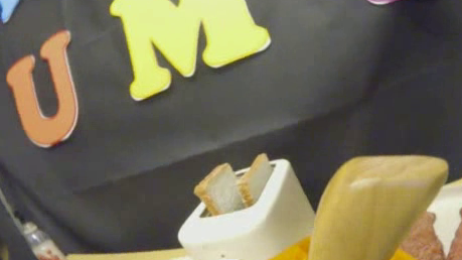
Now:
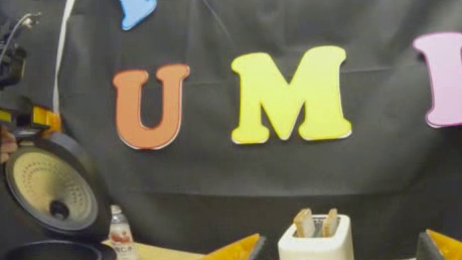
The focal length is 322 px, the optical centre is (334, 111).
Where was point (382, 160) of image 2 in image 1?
[325, 70]
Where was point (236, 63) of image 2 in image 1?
[114, 6]
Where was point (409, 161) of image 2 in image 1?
[359, 59]
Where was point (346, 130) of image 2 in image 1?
[263, 39]
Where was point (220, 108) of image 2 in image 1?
[111, 64]
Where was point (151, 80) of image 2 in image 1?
[37, 62]
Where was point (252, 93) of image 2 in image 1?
[138, 32]
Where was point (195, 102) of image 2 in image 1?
[85, 68]
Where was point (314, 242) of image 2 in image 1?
[229, 221]
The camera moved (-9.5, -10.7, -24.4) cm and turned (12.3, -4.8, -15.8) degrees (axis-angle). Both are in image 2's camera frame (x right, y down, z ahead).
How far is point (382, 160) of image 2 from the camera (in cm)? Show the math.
Same point in image 1: (325, 70)
Lens distortion: too large to triangulate
Depth ≈ 88.8 cm
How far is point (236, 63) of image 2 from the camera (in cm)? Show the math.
Same point in image 1: (114, 6)
Lens distortion: too large to triangulate
Depth ≈ 93.5 cm
